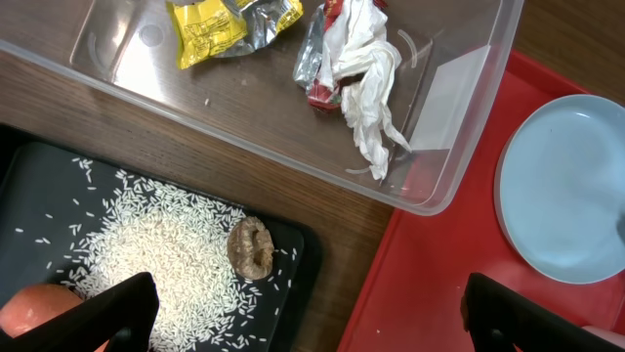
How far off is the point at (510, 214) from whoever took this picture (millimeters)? Its depth is about 318 millimeters.
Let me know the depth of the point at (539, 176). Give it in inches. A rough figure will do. I'd say 13 inches.
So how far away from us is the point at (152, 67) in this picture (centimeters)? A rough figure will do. Maybe 27 centimeters.
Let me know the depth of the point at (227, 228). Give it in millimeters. I'd estimate 275 millimeters.
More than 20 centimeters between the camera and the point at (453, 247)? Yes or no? yes
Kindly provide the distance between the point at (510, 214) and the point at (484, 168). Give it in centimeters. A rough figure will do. I'd say 5 centimeters.
